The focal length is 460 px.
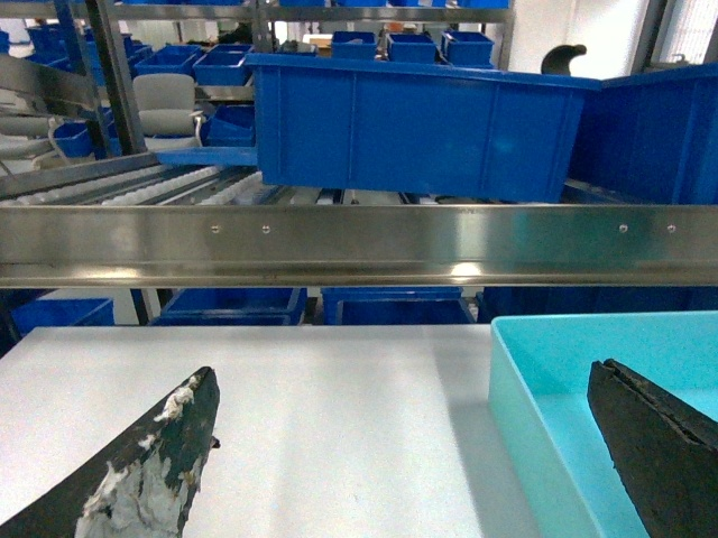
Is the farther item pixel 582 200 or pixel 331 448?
pixel 582 200

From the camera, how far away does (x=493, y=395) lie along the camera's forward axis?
0.453 m

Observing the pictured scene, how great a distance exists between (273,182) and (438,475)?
0.447m

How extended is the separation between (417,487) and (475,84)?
1.632 ft

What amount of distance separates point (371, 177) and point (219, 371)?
338 mm

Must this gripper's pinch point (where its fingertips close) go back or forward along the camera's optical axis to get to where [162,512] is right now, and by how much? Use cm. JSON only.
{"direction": "back", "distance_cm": 2.3}

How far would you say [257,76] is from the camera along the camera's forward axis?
59.0 cm

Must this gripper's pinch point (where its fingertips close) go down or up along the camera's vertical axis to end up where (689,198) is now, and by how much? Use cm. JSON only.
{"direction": "up", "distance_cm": 11.7}

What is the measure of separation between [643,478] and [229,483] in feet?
1.246

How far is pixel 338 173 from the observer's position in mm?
654

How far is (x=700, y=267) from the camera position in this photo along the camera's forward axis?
0.538m

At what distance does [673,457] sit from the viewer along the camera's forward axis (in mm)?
80

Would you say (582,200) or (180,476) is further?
(582,200)

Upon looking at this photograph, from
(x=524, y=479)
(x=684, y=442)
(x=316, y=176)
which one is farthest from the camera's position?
(x=316, y=176)

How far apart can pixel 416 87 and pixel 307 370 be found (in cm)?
39.4

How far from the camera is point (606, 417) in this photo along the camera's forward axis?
101 millimetres

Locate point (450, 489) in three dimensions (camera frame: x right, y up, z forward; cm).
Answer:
(7.1, -18.0, 38.7)

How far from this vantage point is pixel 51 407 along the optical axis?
0.478 m

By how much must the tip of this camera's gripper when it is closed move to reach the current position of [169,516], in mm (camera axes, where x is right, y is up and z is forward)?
(-44, -19, -20)

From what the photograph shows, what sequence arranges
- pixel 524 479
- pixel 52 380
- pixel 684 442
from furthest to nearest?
pixel 52 380 → pixel 524 479 → pixel 684 442

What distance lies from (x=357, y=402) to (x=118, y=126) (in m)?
1.038

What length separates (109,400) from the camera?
0.487 meters

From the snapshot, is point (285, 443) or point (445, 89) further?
point (445, 89)

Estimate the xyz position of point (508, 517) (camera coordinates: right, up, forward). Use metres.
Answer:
(0.114, -0.192, 0.364)

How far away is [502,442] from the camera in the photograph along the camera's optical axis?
0.431m

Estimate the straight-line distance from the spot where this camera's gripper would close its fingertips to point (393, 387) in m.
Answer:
0.415

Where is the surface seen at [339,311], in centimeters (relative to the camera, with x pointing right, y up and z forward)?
(-7.4, -8.4, 120.3)
